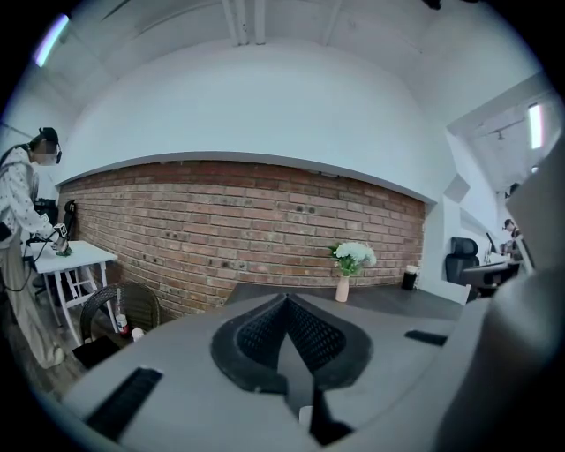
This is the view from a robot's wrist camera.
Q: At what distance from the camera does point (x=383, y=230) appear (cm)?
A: Approximately 78.6 centimetres.
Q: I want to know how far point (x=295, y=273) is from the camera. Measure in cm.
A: Approximately 72.1 centimetres.
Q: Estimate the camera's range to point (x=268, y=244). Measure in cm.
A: 71.3 centimetres from the camera.
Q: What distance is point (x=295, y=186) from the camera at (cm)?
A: I'd say 73.5 centimetres.
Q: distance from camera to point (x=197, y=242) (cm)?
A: It's 67.6 centimetres away.
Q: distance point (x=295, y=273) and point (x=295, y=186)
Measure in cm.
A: They're about 48.8 centimetres apart.
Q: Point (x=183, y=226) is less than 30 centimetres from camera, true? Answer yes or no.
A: no
